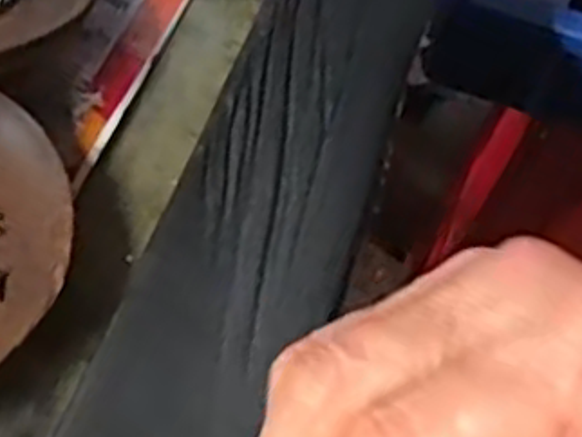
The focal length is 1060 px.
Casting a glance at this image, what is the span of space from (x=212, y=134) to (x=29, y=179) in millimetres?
55

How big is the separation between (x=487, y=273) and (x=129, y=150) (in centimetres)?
13.5

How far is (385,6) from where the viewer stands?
0.340m

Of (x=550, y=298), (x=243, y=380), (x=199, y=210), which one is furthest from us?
(x=199, y=210)

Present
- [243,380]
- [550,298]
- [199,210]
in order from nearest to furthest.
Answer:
[550,298] → [243,380] → [199,210]

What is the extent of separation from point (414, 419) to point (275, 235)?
11.1 centimetres

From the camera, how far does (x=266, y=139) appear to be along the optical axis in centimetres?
30.3

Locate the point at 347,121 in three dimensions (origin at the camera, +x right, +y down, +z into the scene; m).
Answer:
(0.016, -0.028, 0.312)

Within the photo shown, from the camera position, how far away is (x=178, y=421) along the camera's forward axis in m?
0.248

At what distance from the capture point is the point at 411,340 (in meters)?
0.193

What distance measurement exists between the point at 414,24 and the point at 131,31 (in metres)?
0.090

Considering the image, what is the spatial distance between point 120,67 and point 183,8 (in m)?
0.036

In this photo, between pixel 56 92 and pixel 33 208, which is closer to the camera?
pixel 33 208

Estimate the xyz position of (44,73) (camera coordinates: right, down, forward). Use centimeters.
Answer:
(-7.3, -4.3, 30.9)

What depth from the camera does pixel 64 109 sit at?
0.305 meters

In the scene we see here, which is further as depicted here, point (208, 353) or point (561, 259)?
point (208, 353)

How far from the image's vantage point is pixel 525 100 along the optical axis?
0.516 meters

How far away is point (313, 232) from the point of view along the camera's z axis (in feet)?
0.946

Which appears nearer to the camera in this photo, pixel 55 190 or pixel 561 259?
pixel 561 259

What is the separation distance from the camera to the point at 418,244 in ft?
3.480

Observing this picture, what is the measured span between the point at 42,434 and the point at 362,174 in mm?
117

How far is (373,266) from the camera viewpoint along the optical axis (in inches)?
42.90

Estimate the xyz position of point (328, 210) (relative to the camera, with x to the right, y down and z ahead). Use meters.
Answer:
(0.010, -0.002, 0.293)
